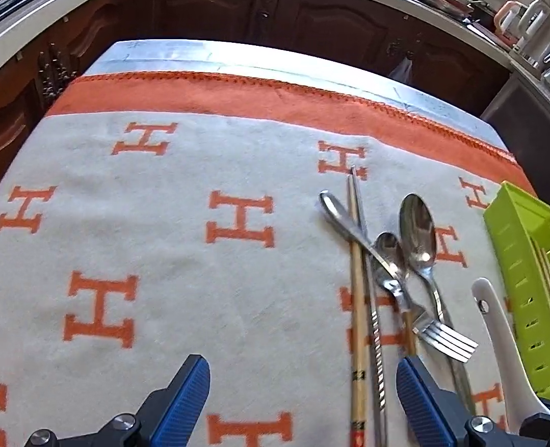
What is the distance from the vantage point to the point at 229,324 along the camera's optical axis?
170 mm

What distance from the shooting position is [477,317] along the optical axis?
0.209m

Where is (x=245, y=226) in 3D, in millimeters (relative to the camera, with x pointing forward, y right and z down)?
(212, -20, 2)

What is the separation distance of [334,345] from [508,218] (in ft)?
0.736

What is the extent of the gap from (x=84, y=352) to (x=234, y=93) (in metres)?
0.270

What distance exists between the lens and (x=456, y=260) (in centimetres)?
23.9

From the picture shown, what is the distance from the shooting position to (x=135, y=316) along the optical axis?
0.161m

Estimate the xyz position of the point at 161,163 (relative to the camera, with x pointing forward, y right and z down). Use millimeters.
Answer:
(231, -88, -49)

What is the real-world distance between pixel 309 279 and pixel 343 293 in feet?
0.081

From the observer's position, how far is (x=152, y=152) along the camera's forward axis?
0.779 ft

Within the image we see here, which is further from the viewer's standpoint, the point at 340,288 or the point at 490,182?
the point at 490,182

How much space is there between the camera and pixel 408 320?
18.1 cm

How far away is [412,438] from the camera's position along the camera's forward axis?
0.145 m

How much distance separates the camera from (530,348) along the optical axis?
185mm

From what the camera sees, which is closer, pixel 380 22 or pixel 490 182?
pixel 490 182

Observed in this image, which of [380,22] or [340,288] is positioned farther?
[380,22]

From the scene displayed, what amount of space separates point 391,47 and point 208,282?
0.853 m
